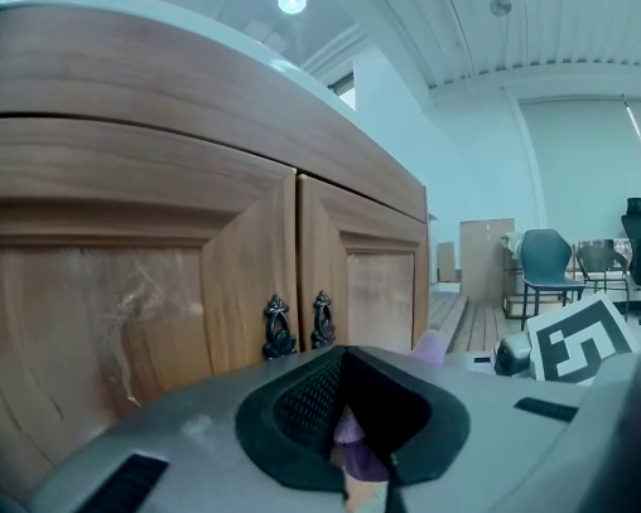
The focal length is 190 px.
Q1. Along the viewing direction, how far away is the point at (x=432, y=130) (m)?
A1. 1.90 m

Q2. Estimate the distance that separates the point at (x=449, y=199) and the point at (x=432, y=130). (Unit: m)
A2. 0.97 m

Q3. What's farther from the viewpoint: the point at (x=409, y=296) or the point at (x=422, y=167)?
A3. the point at (x=422, y=167)

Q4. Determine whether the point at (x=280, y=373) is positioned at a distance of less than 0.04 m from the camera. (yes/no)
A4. no

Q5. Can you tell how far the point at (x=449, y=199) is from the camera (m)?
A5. 1.84 m

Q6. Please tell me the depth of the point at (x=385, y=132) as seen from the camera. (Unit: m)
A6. 2.38 m

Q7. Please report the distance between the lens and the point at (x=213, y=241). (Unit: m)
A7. 0.09 m

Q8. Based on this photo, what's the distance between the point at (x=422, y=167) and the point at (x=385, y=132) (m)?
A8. 0.83 m

